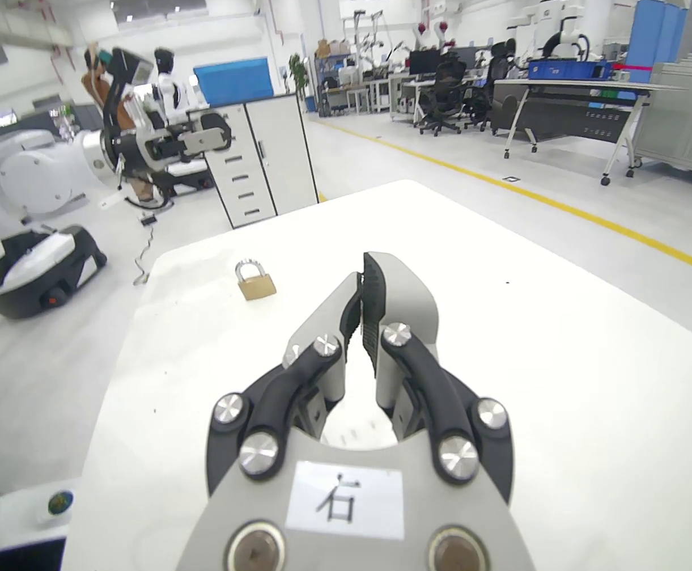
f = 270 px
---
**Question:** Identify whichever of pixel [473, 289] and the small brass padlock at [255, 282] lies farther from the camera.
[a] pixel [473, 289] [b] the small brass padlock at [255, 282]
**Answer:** b

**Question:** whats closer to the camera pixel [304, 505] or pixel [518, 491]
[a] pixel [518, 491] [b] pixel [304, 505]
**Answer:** b

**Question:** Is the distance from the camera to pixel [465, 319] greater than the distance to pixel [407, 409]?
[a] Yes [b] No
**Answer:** a

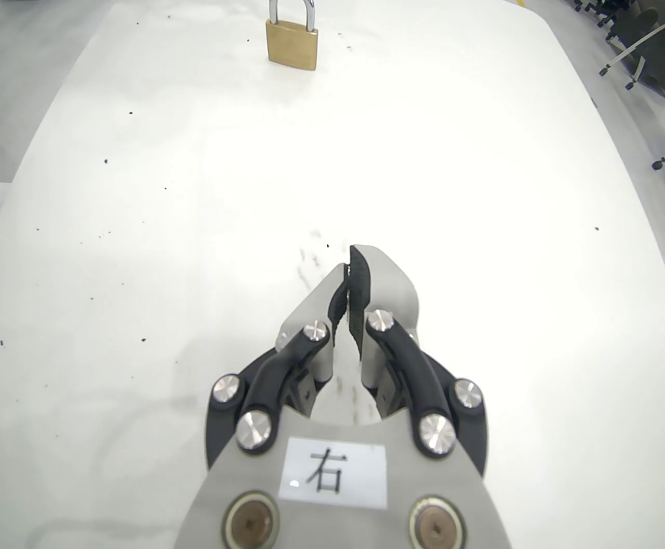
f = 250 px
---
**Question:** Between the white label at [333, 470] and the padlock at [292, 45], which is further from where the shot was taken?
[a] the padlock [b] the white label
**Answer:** a

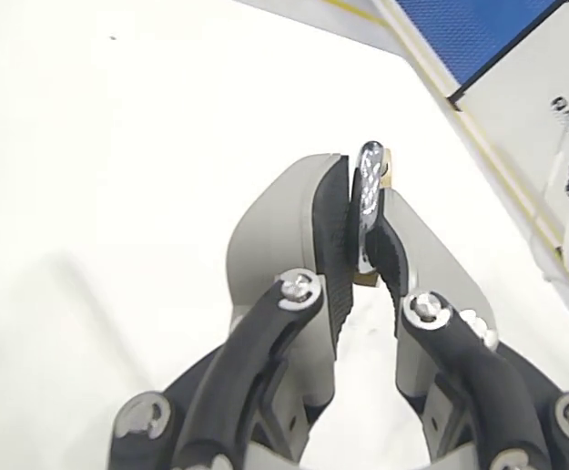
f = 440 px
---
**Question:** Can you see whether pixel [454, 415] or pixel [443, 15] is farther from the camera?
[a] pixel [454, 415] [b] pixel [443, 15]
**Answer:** b

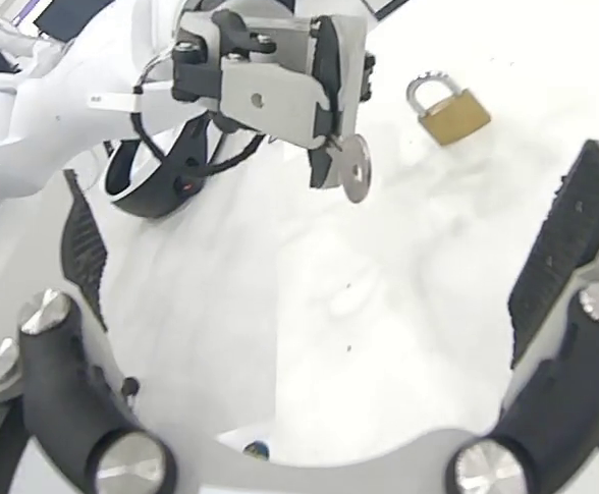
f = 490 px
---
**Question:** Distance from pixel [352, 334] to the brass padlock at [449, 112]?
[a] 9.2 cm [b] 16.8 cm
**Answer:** b

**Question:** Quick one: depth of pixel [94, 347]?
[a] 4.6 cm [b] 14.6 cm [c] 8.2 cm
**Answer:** c

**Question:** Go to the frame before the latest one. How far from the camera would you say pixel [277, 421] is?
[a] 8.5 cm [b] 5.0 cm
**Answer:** a

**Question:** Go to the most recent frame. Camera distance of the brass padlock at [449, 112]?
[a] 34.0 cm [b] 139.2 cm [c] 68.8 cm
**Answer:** a

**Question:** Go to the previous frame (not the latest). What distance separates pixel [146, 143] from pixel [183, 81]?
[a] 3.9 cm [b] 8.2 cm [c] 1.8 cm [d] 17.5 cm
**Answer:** b

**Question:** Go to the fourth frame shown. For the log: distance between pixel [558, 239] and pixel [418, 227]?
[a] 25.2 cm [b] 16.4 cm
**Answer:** a

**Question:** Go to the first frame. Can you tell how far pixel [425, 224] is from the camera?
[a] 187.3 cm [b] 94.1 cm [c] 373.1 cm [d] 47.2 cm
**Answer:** d

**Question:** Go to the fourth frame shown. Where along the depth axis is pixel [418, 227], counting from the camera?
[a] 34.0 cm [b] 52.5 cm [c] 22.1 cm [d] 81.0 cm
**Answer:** a

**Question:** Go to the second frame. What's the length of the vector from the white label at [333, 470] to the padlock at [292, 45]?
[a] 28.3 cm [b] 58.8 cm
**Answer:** a

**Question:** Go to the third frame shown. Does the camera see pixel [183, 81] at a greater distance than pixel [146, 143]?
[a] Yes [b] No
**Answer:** a

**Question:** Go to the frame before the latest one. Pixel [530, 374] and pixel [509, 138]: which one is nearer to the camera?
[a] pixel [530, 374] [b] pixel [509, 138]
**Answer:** a

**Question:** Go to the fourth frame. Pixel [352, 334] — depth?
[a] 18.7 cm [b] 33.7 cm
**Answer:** b

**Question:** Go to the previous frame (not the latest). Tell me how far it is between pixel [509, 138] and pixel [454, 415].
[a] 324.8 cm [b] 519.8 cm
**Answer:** a

